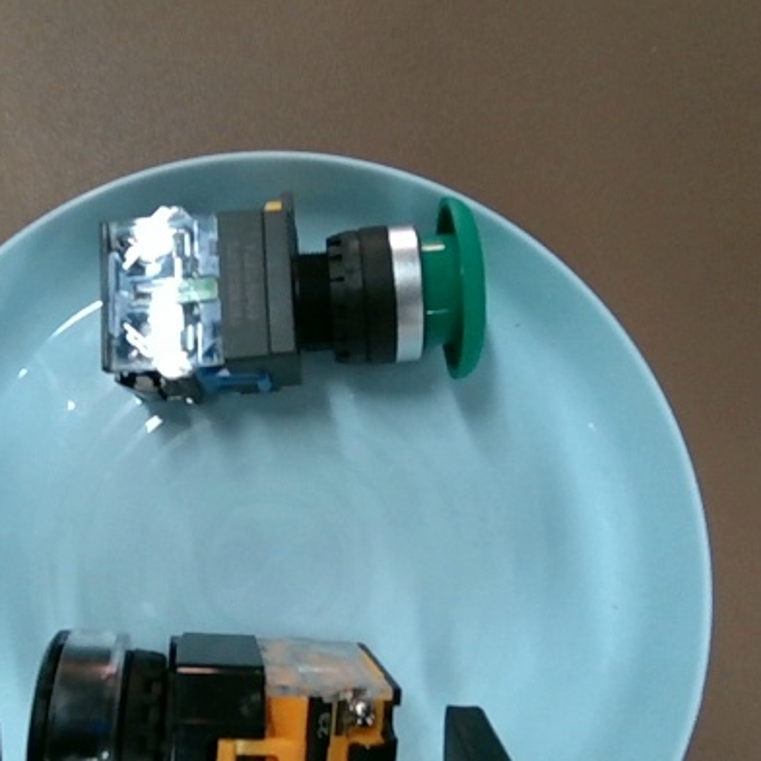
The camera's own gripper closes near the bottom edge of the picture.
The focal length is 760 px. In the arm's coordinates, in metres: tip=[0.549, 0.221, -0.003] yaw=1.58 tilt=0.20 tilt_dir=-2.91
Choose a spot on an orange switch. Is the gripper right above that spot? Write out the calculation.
Orange switch: at (231, 730)
Going straight down, the gripper lands at: (226, 725)
Offset right in the picture: about 0.004 m
Offset up in the picture: about 0.006 m
Picture right, in the arm's axes = (cos(yaw), sin(yaw)) = (cos(1.58), sin(1.58)) = (-0.009, 1.000)
Picture up, in the arm's axes = (-sin(yaw), cos(yaw)) = (-1.000, -0.009)
Move = offset right * picture right + offset up * picture up = 0.004 * (-0.009, 1.000) + 0.006 * (-1.000, -0.009) = (-0.006, 0.004) m
Target = tip + move = (0.549, 0.221) + (-0.006, 0.004) = (0.543, 0.225) m
Distance to move = sqrt((-0.006)^2 + 0.004^2) = 0.007 m
Lined up (within 0.02 m)? 0.007 < 0.02, so yes
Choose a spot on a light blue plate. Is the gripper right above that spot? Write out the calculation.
Light blue plate: at (288, 530)
Going straight down, the gripper lands at: (226, 725)
Offset right in the picture: about 0.014 m
Offset up in the picture: about 0.042 m
Picture right, in the arm's axes = (cos(yaw), sin(yaw)) = (cos(1.58), sin(1.58)) = (-0.009, 1.000)
Picture up, in the arm's axes = (-sin(yaw), cos(yaw)) = (-1.000, -0.009)
Move = offset right * picture right + offset up * picture up = 0.014 * (-0.009, 1.000) + 0.042 * (-1.000, -0.009) = (-0.042, 0.014) m
Target = tip + move = (0.549, 0.221) + (-0.042, 0.014) = (0.507, 0.235) m
Distance to move = sqrt((-0.042)^2 + 0.014^2) = 0.044 m
Lined up (within 0.02 m)? 0.044 >= 0.02, so no
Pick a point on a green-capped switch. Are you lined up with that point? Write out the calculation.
Green-capped switch: at (268, 297)
Going straight down, the gripper lands at: (226, 725)
Offset right in the picture: about 0.012 m
Offset up in the picture: about 0.089 m
Picture right, in the arm's axes = (cos(yaw), sin(yaw)) = (cos(1.58), sin(1.58)) = (-0.009, 1.000)
Picture up, in the arm's axes = (-sin(yaw), cos(yaw)) = (-1.000, -0.009)
Move = offset right * picture right + offset up * picture up = 0.012 * (-0.009, 1.000) + 0.089 * (-1.000, -0.009) = (-0.089, 0.011) m
Target = tip + move = (0.549, 0.221) + (-0.089, 0.011) = (0.460, 0.232) m
Distance to move = sqrt((-0.089)^2 + 0.011^2) = 0.090 m
Lined up (within 0.02 m)? 0.090 >= 0.02, so no
